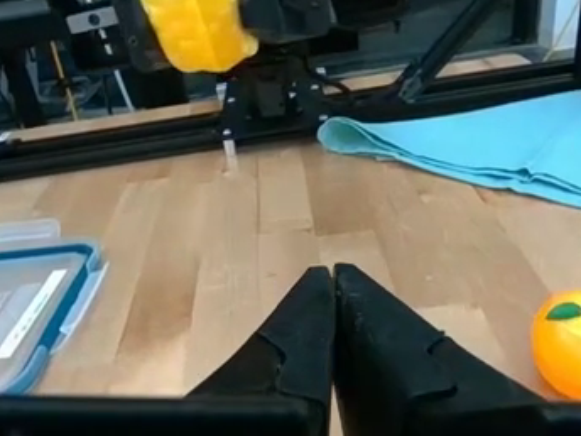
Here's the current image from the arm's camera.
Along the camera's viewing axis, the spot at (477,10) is 555 mm out.
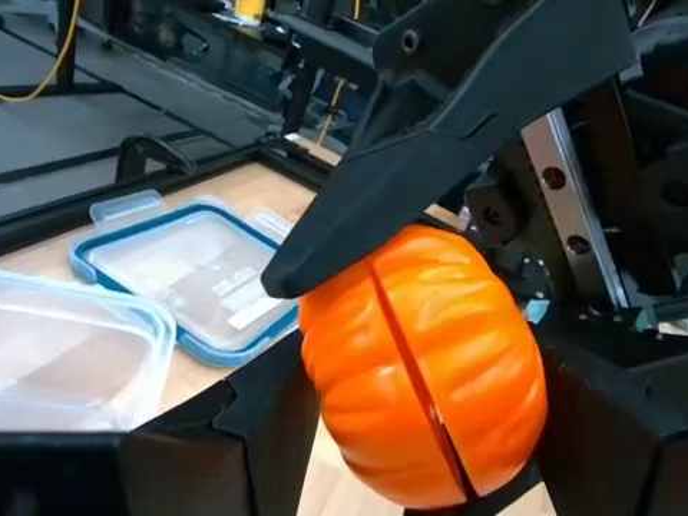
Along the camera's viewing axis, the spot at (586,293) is 127 mm out.
